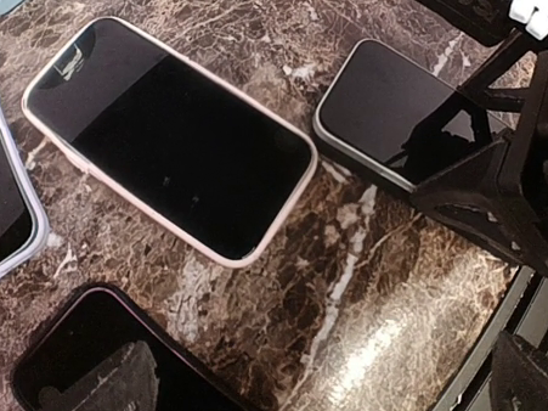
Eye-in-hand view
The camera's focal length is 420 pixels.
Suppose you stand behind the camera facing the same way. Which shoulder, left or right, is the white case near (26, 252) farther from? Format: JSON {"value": "right"}
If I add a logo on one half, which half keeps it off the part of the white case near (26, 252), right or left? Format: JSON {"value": "right"}
